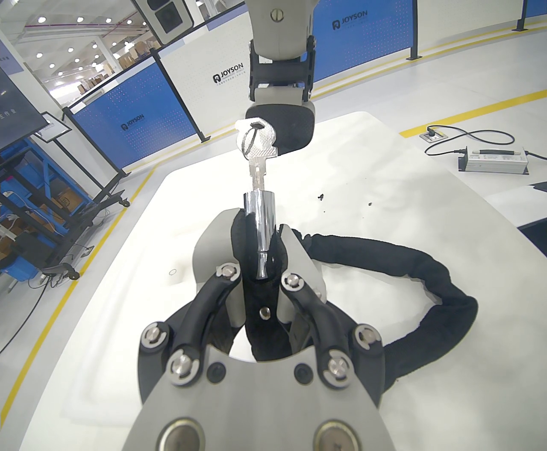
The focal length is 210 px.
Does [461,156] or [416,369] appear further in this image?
[461,156]

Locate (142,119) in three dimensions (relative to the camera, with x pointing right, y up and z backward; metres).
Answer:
(-1.662, 1.527, -2.759)

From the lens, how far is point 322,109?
2.21 meters

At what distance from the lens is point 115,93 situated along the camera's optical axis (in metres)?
2.53

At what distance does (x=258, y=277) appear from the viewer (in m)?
0.11

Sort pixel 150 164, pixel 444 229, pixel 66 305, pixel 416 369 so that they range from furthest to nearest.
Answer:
pixel 150 164 > pixel 66 305 > pixel 444 229 > pixel 416 369

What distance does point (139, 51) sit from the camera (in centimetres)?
276.9

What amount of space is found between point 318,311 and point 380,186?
295 mm

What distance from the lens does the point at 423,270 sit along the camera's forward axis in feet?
0.58

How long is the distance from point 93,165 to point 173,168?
4.514ft

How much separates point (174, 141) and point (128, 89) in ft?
2.66

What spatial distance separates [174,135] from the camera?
2.93 meters

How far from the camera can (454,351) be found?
14.7 centimetres

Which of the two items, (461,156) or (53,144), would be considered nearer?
(461,156)

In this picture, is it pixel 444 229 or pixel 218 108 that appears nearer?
pixel 444 229

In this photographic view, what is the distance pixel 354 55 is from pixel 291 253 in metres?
3.26

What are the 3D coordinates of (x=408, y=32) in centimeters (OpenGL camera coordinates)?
(170.7, 228.1, -213.9)

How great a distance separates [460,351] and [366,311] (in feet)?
0.24

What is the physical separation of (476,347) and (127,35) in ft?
15.33

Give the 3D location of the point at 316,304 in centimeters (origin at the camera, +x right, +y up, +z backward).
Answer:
(2.1, -2.9, -7.8)

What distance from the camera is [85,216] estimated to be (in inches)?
82.22

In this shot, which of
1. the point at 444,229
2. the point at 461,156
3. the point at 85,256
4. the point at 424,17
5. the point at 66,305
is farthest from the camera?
the point at 424,17

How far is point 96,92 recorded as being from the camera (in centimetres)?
252.5
